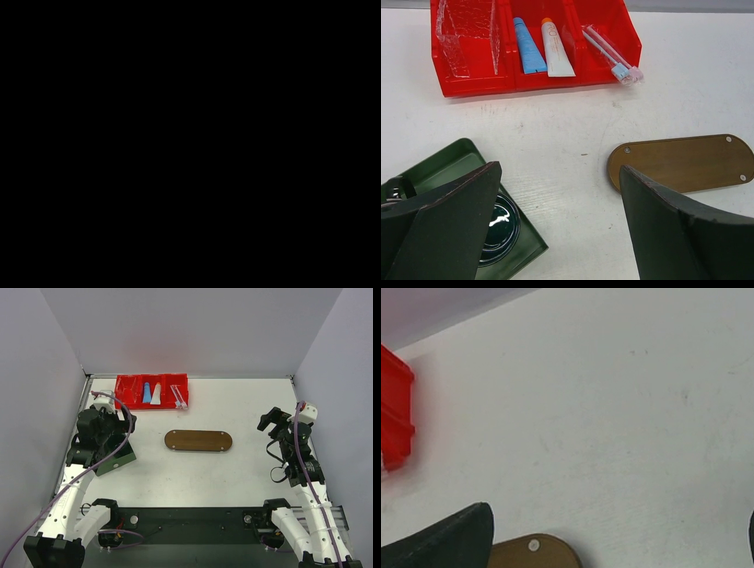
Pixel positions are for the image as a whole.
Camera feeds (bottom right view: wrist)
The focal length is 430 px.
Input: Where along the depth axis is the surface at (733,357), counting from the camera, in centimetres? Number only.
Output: 44.7
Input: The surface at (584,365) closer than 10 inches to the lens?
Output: No.
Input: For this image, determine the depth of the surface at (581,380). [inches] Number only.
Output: 20.4
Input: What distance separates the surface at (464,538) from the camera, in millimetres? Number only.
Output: 126
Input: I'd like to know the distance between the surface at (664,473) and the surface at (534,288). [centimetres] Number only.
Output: 35.0
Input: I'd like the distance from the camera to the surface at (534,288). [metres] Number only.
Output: 0.632
